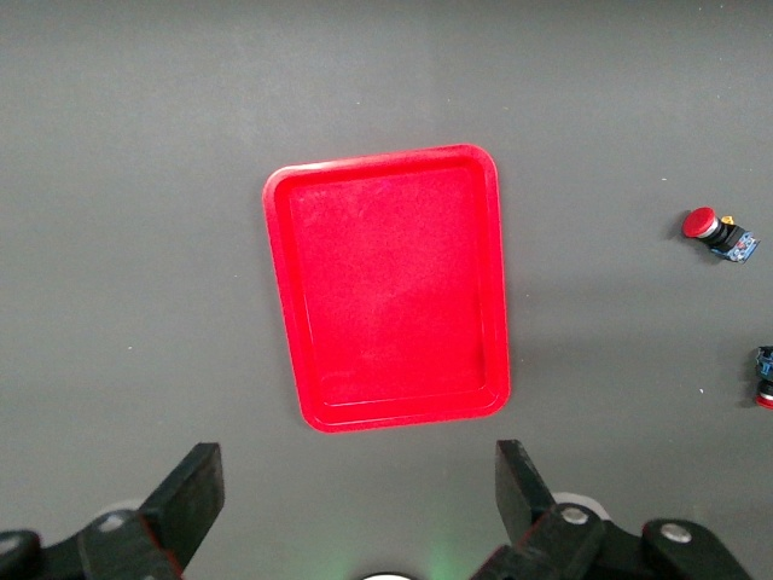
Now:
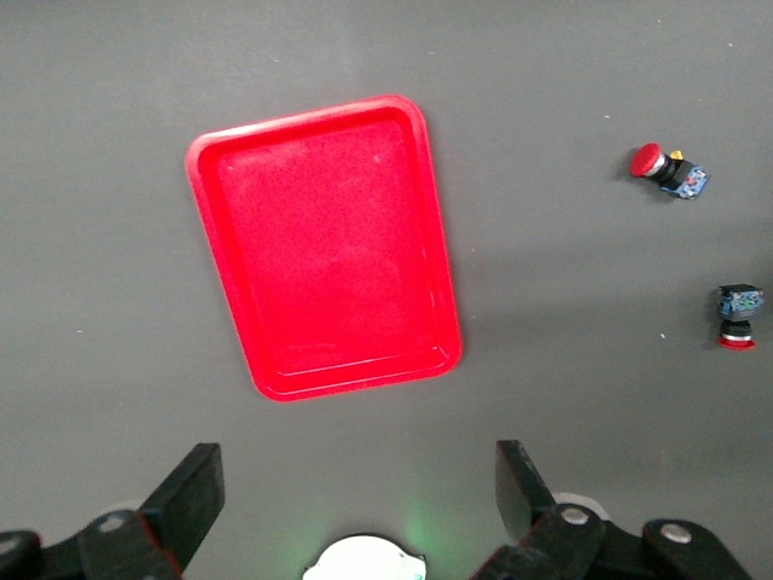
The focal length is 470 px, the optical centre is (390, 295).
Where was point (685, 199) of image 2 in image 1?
[734, 262]
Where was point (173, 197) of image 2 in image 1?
[242, 223]
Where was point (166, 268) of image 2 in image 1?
[226, 292]
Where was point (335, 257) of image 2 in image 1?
[394, 293]
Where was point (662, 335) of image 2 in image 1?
[701, 390]
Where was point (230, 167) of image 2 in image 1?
[301, 199]
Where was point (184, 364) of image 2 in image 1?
[231, 388]
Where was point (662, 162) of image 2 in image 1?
[716, 226]
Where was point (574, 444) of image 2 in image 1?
[609, 492]
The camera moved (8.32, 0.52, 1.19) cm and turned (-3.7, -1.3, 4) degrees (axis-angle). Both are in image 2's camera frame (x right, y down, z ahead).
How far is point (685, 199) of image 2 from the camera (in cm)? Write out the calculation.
Same point in image 1: (734, 262)
Lens distortion: small
With the camera's turn undone = (734, 262) rotated by (3.7, 1.3, -4) degrees = (749, 206)
Shift in x = 749 - 685 = 64 px
Pixels from centre = 749 - 390 = 359 px
Depth = (focal length * move right - pixels from centre * move ahead) / shift = (470 * 8.32 - 359 * 1.19) / 64 = (3910.4 - 427.21) / 64 = 3483.19 / 64 = 54.4 cm
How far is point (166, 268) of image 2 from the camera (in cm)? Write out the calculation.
Same point in image 1: (226, 292)
Lens distortion: small
With the camera's turn undone = (226, 292) rotated by (3.7, 1.3, -4) degrees = (237, 273)
Shift in x = 237 - 166 = 71 px
Pixels from centre = 237 - 390 = -153 px
Depth = (focal length * move right - pixels from centre * move ahead) / shift = (470 * 8.32 - (-153) * 1.19) / 71 = (3910.4 - (-182.07)) / 71 = 4092.47 / 71 = 57.6 cm
